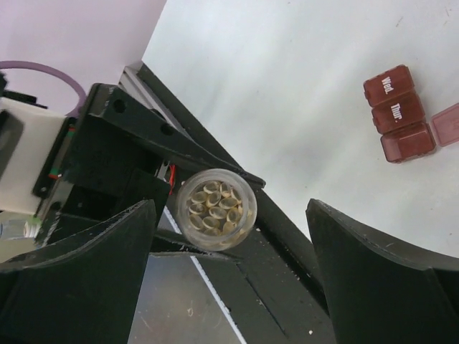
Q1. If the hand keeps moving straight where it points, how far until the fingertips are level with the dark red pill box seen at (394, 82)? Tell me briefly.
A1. The dark red pill box seen at (394, 82) is 5.8 inches ahead.

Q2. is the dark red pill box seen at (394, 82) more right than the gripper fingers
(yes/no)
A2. yes

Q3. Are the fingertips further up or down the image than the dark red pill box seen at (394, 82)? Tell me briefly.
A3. In the image, the fingertips appear further down.

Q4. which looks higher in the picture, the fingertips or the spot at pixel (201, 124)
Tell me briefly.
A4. The spot at pixel (201, 124) is higher in the picture.

